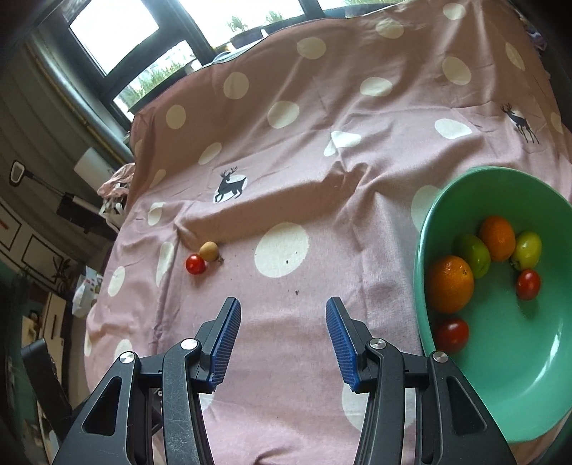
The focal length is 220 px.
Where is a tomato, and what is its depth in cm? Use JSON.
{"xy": [196, 264], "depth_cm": 27.2}
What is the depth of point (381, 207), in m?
0.189
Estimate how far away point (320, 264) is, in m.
0.221
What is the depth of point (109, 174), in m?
0.825
